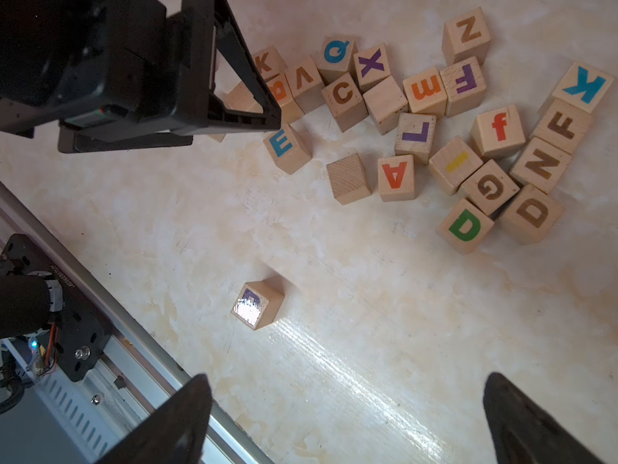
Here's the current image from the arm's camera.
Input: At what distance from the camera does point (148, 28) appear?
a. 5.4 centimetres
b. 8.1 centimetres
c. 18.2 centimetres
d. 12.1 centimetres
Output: d
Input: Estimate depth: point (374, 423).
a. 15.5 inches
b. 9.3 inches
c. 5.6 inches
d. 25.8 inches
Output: b
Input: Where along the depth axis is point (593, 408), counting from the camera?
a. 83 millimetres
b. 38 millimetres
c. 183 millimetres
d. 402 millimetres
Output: c
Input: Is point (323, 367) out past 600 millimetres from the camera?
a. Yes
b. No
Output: b
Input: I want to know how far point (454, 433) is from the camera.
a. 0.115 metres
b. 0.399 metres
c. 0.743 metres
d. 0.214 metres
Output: d
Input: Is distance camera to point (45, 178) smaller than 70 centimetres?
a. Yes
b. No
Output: a
